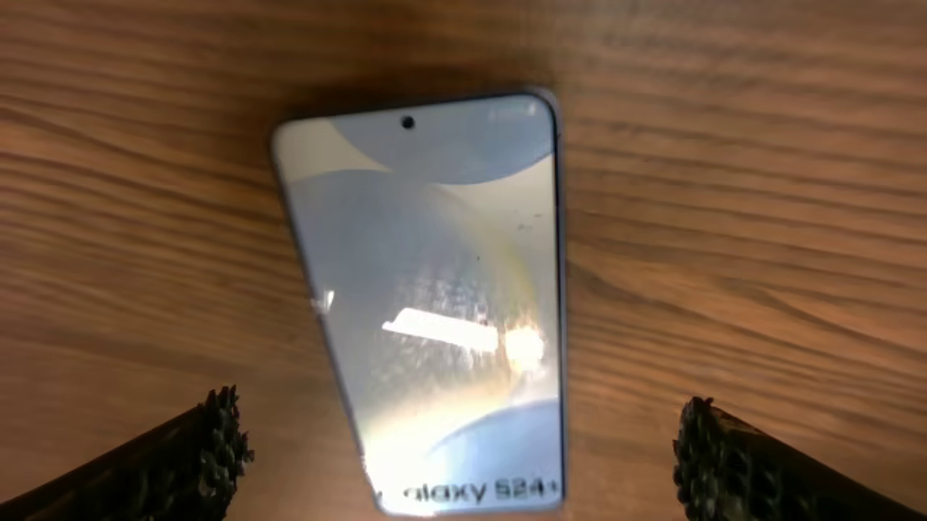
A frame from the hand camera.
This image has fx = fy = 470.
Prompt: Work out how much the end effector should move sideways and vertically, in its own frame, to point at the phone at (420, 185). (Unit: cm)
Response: Shift 1.0 cm to the left and 3.7 cm up.

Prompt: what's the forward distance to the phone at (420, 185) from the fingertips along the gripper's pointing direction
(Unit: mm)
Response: About 46 mm along the axis.

